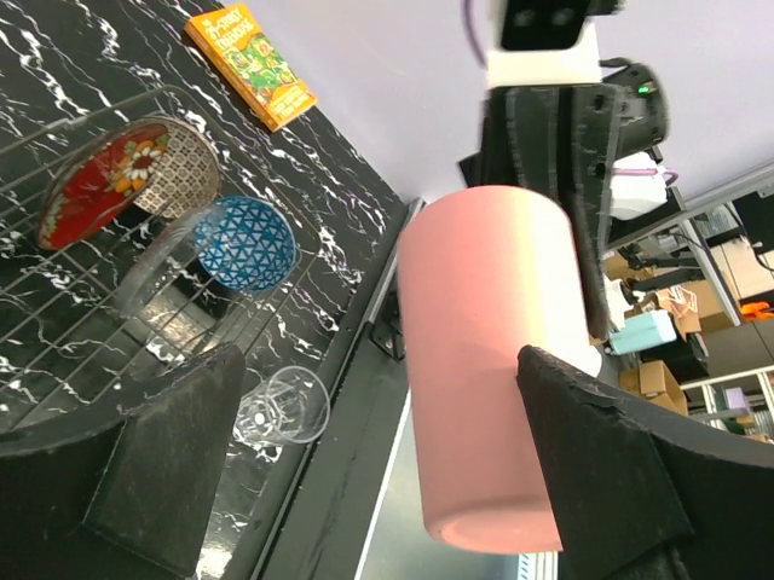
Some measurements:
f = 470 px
How far does the plate at 248,248 sit to either side of the jaws?
(A) 16.5cm left
(B) 16.5cm right
(A)
left/right distance from the fingertips to the rack at 68,344
(A) 31.1cm right
(B) 31.1cm left
(B)
Looking down the gripper's axis, how far ahead of the tips is the plate at 248,248?
(A) 15.9cm
(B) 31.7cm
(B)
After going 8cm forward, am I still short of the rack at 68,344?
(A) No
(B) Yes
(B)
